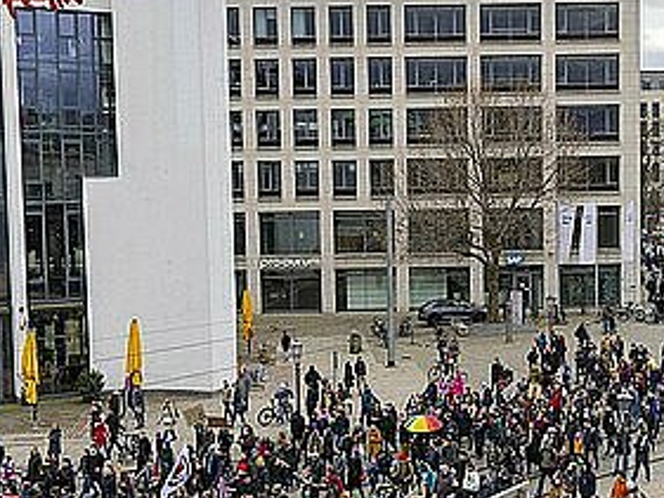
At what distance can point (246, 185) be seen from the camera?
205 ft

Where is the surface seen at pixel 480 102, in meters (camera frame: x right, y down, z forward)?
(6.41, -6.31, 54.16)

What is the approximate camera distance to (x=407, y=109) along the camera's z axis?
6133 centimetres

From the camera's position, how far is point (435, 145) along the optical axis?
56683mm

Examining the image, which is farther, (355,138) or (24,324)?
(355,138)

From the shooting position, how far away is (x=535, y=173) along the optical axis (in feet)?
176

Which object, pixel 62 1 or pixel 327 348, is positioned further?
pixel 327 348

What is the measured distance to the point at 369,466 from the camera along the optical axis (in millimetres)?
26549

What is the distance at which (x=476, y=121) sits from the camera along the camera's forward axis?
5333 centimetres

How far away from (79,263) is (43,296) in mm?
1527

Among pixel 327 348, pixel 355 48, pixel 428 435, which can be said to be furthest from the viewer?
pixel 355 48

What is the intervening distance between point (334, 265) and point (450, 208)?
9170 mm

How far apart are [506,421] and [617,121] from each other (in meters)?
34.3

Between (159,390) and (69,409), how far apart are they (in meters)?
3.30

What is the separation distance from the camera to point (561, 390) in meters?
31.7

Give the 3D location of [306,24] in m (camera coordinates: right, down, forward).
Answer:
(-1.23, -10.86, 61.60)

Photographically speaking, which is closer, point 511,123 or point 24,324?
point 24,324

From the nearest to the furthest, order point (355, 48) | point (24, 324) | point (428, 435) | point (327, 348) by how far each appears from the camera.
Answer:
point (428, 435) < point (24, 324) < point (327, 348) < point (355, 48)

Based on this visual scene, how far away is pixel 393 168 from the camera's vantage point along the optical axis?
202 ft

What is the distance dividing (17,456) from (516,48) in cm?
3564

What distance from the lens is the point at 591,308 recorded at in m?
58.9

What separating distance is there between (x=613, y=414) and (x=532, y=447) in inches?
114

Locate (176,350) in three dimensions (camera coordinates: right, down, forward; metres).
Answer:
(-4.90, 3.21, 40.53)
